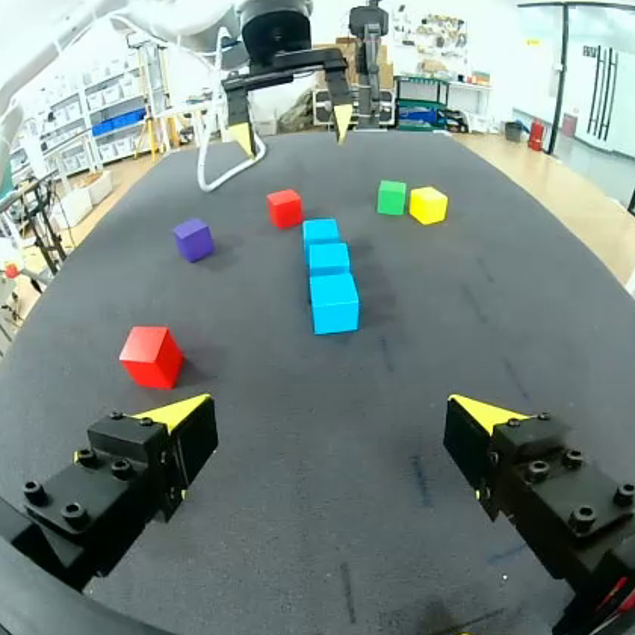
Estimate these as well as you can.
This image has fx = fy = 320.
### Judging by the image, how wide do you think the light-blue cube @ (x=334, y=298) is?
30 millimeters.

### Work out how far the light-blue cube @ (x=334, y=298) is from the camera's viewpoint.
211 millimeters.

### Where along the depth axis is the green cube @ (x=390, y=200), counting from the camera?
350 millimeters.

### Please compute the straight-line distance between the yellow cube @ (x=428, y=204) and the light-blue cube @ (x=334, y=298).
182 millimeters.

